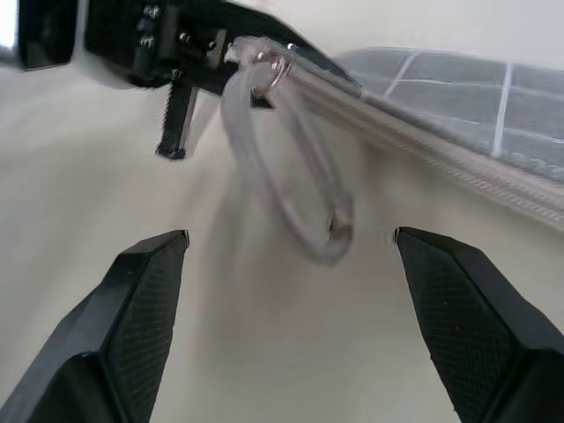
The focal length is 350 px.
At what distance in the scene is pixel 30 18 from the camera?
9.7cm

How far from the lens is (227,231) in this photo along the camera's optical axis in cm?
17.2

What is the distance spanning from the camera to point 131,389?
0.204 feet

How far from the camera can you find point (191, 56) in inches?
5.51

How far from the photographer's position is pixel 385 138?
118mm

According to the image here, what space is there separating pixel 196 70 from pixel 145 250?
0.309ft

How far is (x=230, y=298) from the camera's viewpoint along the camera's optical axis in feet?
0.48

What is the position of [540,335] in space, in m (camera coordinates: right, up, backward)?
(0.043, -0.020, -0.057)

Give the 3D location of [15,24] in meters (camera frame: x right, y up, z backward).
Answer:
(-0.073, 0.052, -0.095)

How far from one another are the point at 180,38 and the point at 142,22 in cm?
1.5

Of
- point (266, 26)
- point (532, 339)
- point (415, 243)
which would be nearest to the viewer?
point (532, 339)

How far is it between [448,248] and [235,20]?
0.372ft

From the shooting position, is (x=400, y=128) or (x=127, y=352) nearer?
(x=127, y=352)

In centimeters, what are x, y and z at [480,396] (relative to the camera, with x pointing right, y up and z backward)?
(3.7, -3.4, -6.3)

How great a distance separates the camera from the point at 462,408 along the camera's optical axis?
2.69 inches

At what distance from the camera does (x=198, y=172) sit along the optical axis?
0.655ft

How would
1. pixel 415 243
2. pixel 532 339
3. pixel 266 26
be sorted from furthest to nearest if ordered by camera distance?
pixel 266 26 > pixel 415 243 > pixel 532 339

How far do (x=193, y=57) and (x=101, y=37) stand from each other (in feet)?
0.11

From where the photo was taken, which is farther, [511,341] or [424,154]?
[424,154]

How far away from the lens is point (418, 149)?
115 mm

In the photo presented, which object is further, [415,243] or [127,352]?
[415,243]

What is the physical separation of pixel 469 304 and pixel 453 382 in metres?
0.02

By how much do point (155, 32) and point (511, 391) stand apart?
14.8 centimetres
